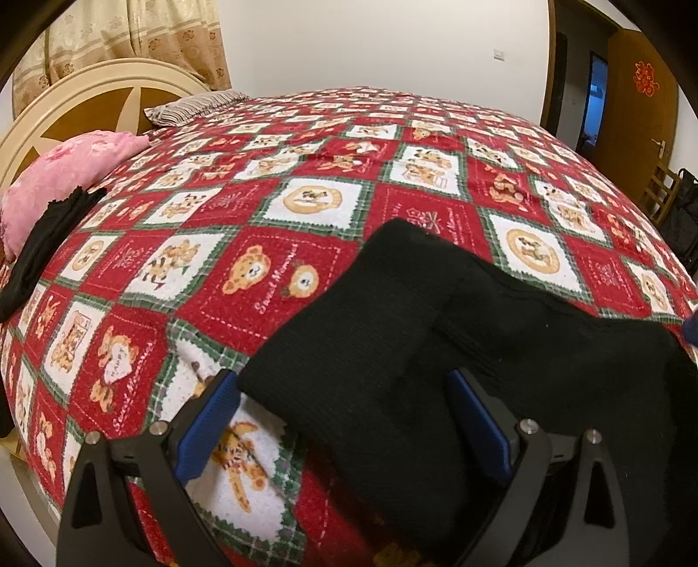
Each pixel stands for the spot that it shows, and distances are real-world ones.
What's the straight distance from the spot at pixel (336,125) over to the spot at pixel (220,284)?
A straight line from the spot at pixel (336,125) to the spot at pixel (220,284) would be 397 mm long.
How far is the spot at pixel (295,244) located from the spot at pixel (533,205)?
A straight line from the spot at pixel (295,244) to the spot at pixel (533,205) would be 257 mm long.
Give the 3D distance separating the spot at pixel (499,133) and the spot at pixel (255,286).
The Euclidean distance from the spot at pixel (499,133) to the spot at pixel (255,286) measures 662 mm.
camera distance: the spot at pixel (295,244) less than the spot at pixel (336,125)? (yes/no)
Yes
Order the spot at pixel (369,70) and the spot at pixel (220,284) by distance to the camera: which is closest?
Comparing the spot at pixel (369,70) with the spot at pixel (220,284), the nearer to the camera is the spot at pixel (220,284).
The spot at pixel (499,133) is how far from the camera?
The distance from the camera to the spot at pixel (499,133) comes out to 467 mm.
